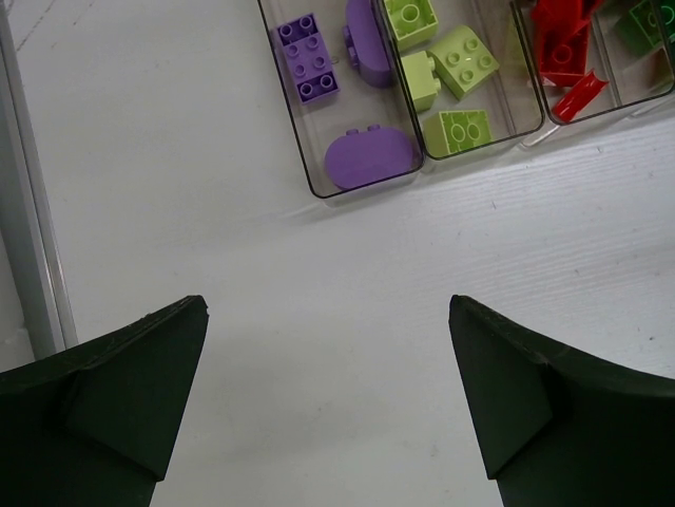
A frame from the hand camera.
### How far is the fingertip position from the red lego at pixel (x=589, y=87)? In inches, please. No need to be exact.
11

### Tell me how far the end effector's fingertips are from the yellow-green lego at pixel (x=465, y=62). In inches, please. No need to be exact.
9

